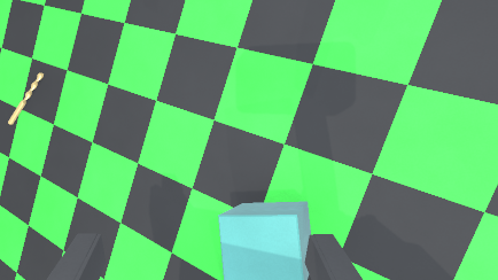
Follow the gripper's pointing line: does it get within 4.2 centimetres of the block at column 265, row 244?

yes

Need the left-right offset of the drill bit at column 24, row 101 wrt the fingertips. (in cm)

16.8 centimetres to the left, approximately.

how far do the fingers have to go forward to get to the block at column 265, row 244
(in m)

Looks like 0.019 metres.

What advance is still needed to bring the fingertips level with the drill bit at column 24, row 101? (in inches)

About 7.1 inches.

